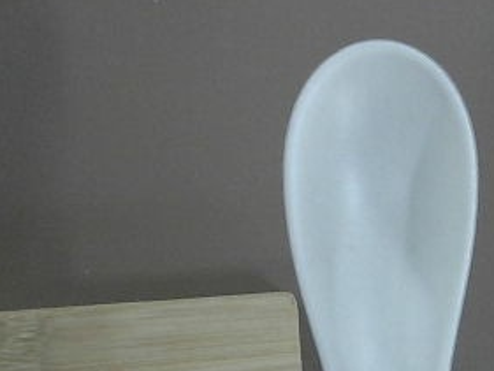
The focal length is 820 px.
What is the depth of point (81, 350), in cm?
24.2
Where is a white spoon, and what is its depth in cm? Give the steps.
Location: (380, 229)
Edge pixels: (299, 291), (464, 291)
Size in pixels = 464 − 299 = 165 px
Actual size ≈ 3.3 cm
Depth = focal length × actual size ÷ size in pixels = 820 × 3.3 ÷ 165 = 16.4 cm
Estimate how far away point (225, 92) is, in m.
0.286
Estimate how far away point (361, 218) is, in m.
0.163
